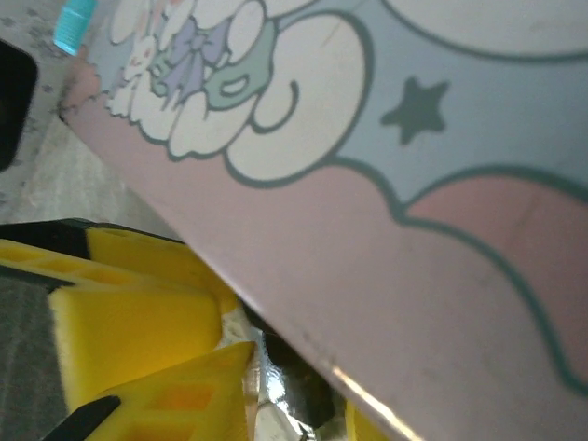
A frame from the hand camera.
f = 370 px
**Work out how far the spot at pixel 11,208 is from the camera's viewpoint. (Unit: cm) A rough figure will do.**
50 centimetres.

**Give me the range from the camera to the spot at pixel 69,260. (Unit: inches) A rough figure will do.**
4 inches from the camera.

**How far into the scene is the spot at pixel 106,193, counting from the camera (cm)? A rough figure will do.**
Approximately 28 centimetres.

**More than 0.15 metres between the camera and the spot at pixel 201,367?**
No

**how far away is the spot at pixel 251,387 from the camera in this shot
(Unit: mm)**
84 millimetres or so.

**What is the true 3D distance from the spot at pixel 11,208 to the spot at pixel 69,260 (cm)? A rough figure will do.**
Best guess: 52 centimetres.

